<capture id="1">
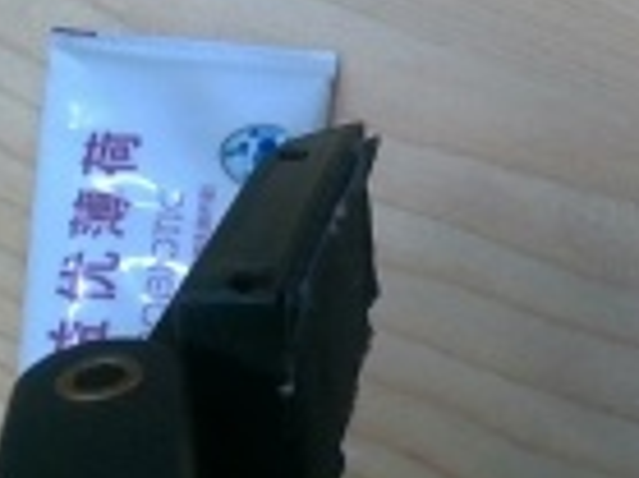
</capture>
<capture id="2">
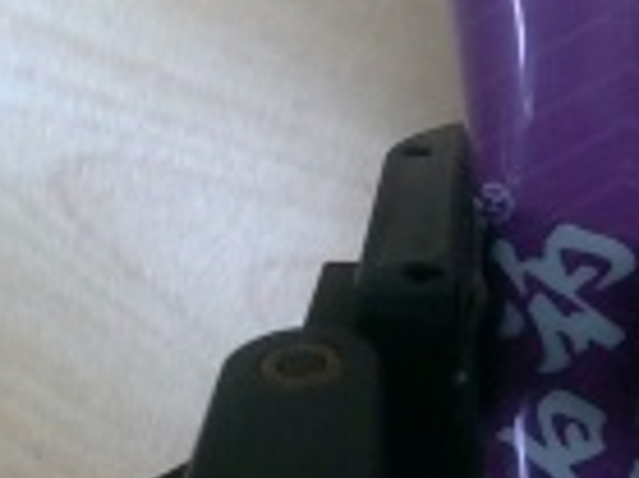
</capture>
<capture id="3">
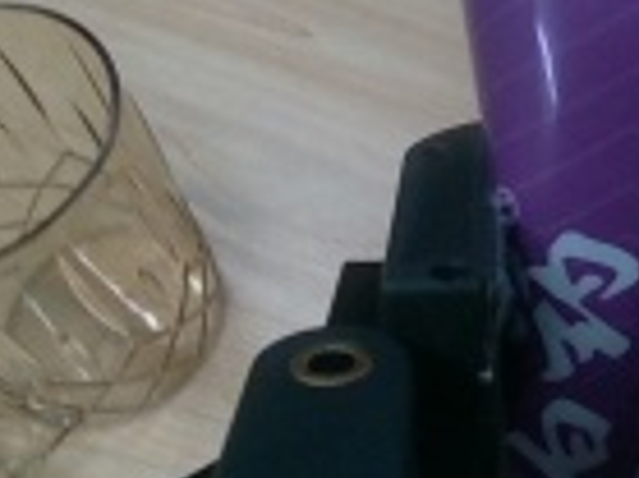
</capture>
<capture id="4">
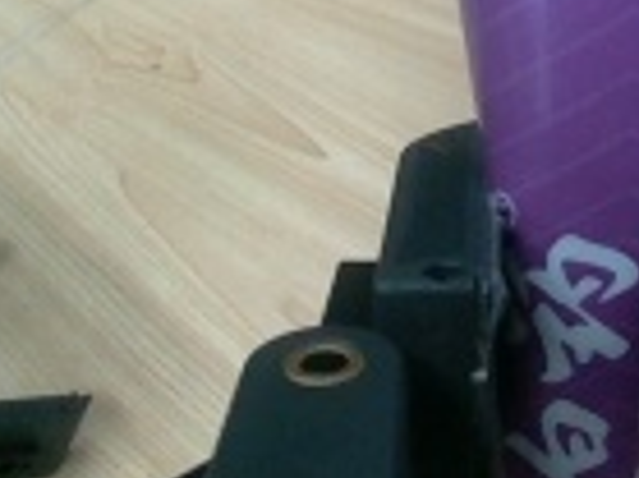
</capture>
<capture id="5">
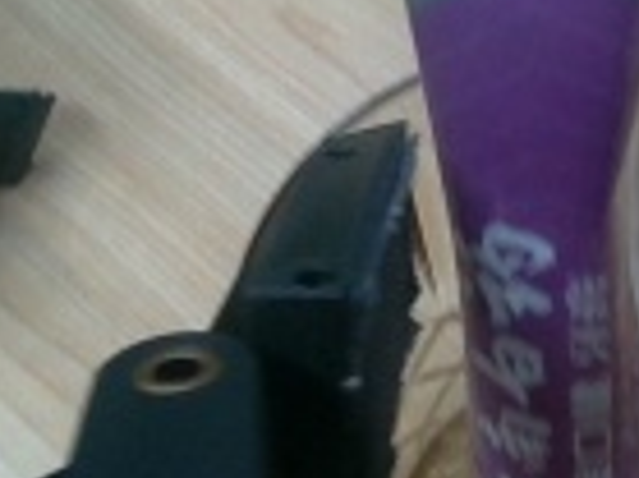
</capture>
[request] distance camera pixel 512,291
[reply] 9.1 centimeters or so.
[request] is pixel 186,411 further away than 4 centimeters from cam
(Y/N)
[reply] Y.
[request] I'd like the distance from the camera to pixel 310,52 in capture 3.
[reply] Approximately 36.6 centimeters.
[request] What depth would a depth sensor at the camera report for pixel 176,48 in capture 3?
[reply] Roughly 38.1 centimeters.
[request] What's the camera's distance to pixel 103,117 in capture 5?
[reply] Depth: 27.4 centimeters.
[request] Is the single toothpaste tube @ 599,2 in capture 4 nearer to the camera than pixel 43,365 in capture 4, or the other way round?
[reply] The single toothpaste tube @ 599,2 in capture 4 sits closer.
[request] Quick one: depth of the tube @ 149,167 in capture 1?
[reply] The camera is 15.4 centimeters from the tube @ 149,167 in capture 1.
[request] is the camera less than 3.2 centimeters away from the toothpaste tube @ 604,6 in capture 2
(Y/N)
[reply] N.
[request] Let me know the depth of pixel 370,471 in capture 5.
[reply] It's 7.9 centimeters away.
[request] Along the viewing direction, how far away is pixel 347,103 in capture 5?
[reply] Close to 26.1 centimeters.
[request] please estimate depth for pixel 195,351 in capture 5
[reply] Its depth is about 7.5 centimeters.
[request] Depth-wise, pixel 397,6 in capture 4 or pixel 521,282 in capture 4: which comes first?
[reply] The nearer one is pixel 521,282 in capture 4.
